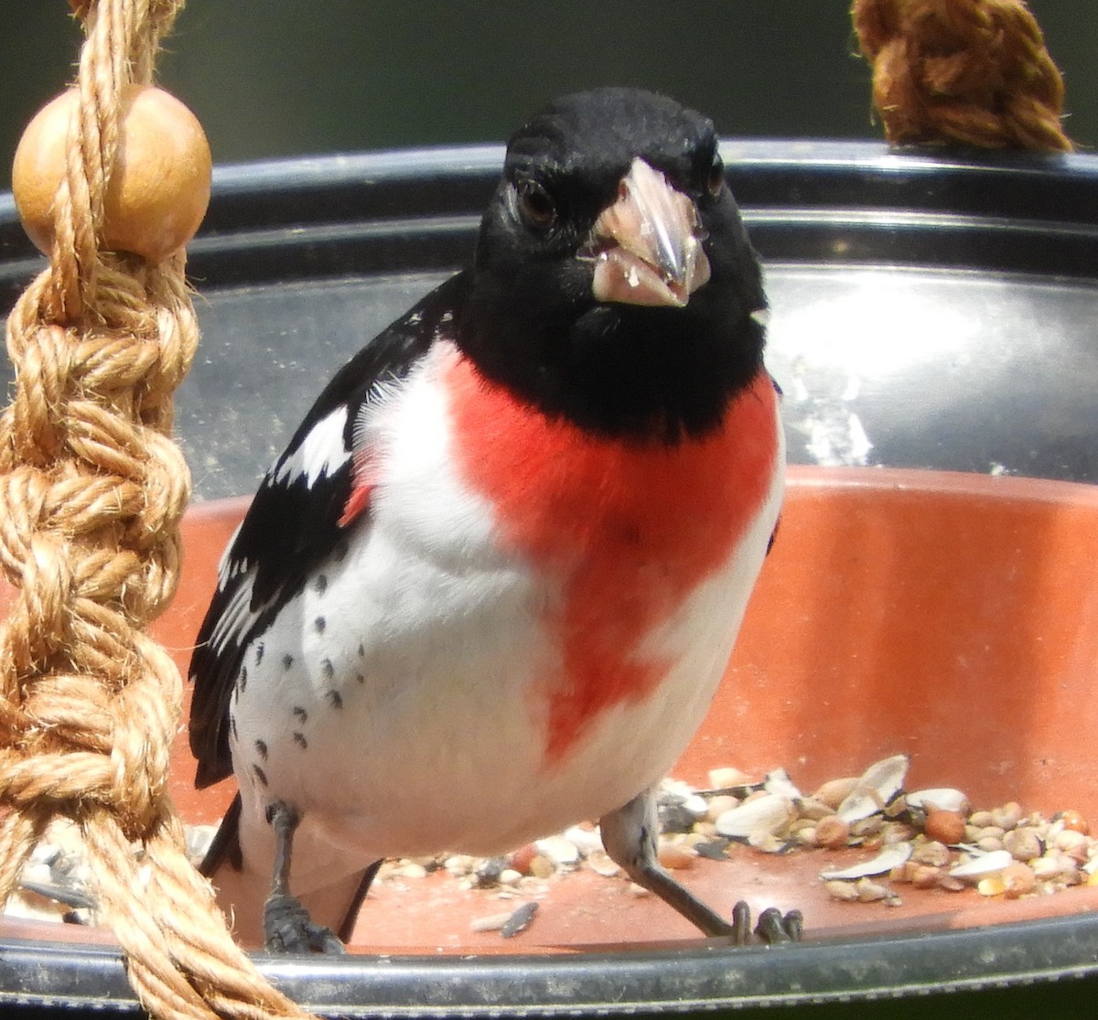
the wooden bead aperture needed: 23 mm
greater camera distance (the wooden bead, the bird): the bird
gripper opening for the bird: 69 mm
